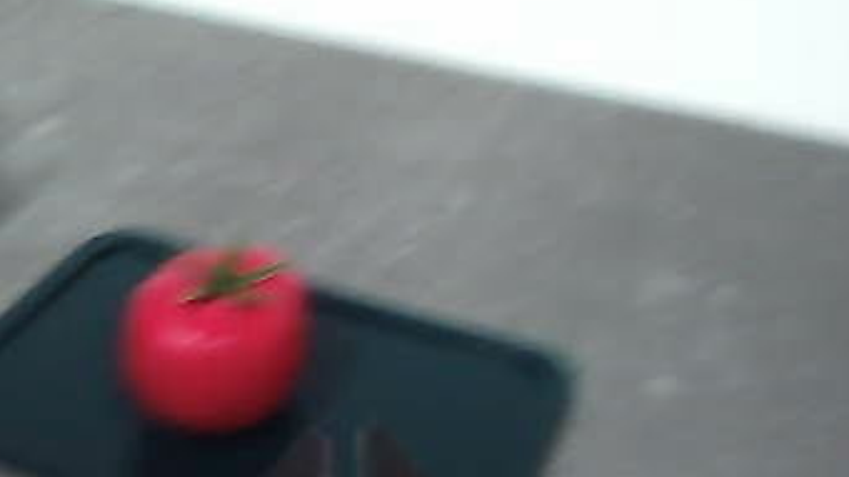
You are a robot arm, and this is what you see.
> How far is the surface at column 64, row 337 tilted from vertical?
89 deg
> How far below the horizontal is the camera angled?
35 deg
